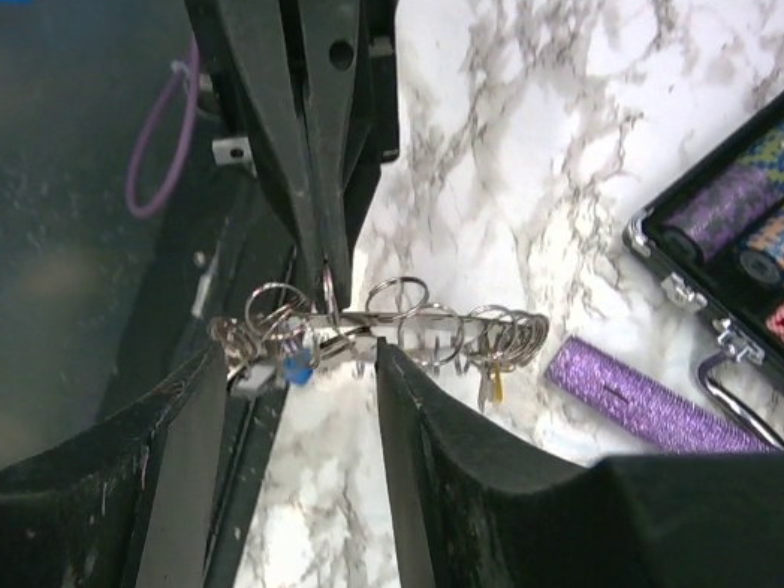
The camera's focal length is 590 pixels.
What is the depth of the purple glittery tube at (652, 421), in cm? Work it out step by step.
Actual span ≈ 3.5 cm
Opposite edges: (643, 438), (669, 391)
Apparent span = √((669 - 643)² + (438 - 391)²) = 54 px
Depth = focal length · actual span / apparent span = 590 · 3.5 / 54 = 38.2 cm
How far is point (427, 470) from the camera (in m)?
0.082
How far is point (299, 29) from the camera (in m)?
0.192
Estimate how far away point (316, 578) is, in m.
0.419
